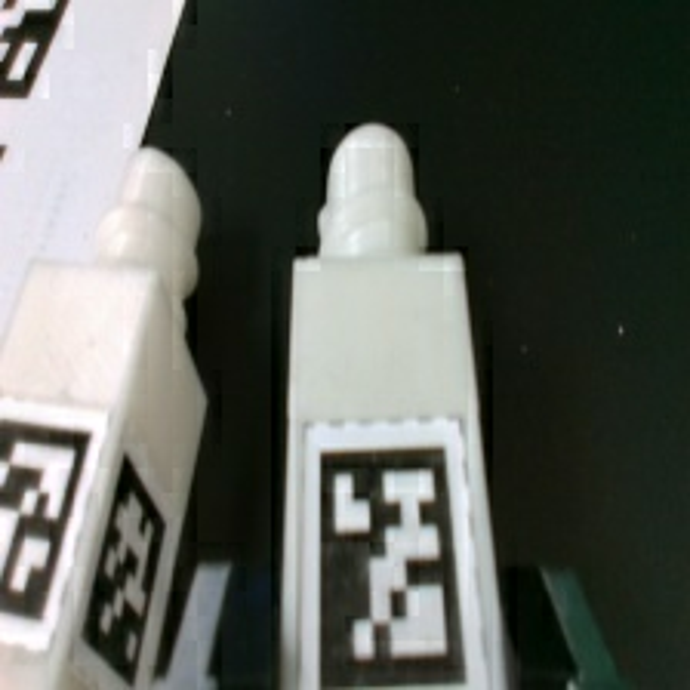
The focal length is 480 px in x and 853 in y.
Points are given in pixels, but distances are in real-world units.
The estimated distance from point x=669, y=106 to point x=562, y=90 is 3.0 cm.
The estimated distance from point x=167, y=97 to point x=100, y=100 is 2.4 cm.
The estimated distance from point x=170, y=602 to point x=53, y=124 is 11.2 cm.
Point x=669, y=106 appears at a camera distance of 14.2 cm.
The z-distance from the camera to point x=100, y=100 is 16.8 cm.
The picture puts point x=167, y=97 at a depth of 16.5 cm.
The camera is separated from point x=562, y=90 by 14.9 cm.
